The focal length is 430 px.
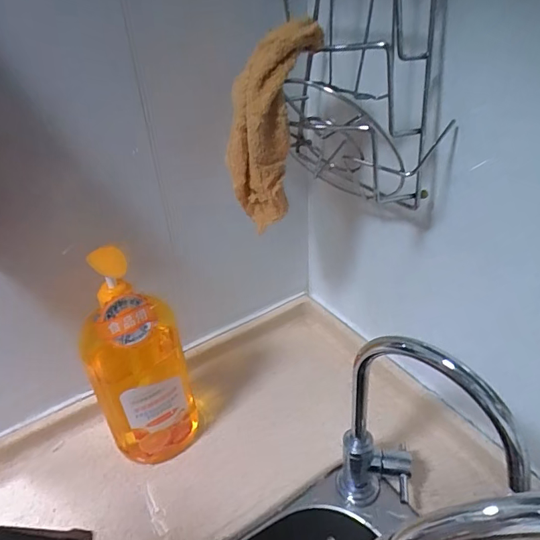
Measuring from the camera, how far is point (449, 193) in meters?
0.460

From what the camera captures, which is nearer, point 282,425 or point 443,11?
point 443,11

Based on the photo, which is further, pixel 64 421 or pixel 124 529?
pixel 64 421

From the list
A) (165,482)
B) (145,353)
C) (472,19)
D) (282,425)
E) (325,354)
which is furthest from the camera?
(325,354)

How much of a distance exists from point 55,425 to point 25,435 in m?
0.036

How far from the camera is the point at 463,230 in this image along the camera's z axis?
0.474 m

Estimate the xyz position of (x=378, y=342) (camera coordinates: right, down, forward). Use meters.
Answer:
(0.094, 0.062, 0.373)

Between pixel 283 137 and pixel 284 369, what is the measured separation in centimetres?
38.0

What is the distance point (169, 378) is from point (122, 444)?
4.92 inches

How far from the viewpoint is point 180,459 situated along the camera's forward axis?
56.5 centimetres

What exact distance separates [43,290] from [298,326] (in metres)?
0.392

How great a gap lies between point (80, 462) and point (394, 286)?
0.478 meters

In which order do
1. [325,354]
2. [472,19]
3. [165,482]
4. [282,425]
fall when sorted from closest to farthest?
[472,19], [165,482], [282,425], [325,354]

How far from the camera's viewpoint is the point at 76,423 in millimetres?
595

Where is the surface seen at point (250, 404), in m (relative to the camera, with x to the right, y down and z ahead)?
(-0.028, 0.194, 0.627)

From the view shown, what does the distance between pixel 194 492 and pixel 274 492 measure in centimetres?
9.7

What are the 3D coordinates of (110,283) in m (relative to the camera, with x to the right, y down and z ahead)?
(-0.165, 0.013, 0.448)

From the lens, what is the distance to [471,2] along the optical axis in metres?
0.370

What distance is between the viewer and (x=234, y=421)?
60.6 cm

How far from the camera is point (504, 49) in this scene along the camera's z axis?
0.379 metres

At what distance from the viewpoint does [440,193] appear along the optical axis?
466 mm

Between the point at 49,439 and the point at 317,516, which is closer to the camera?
the point at 317,516

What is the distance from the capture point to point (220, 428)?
1.960 ft
